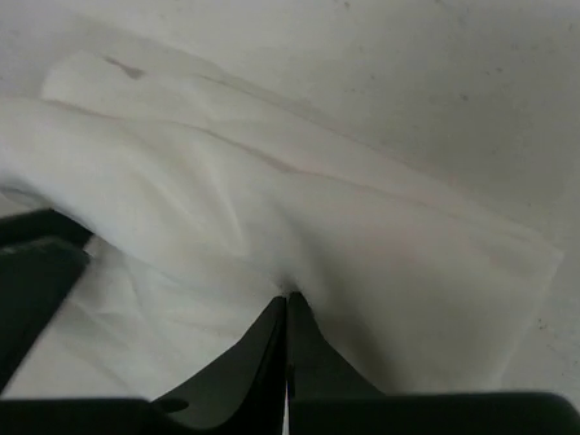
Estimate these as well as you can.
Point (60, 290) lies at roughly 14 centimeters from the camera.
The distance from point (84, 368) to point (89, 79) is 13 centimeters.
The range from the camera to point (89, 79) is 17 centimeters.
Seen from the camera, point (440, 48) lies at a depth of 12 centimeters.
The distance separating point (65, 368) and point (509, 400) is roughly 25 centimeters.
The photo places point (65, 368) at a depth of 24 centimeters.
